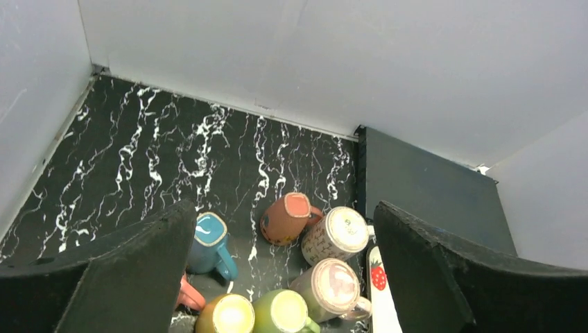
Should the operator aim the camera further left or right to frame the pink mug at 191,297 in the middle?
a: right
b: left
b

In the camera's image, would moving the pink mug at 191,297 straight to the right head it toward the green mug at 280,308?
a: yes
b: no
a

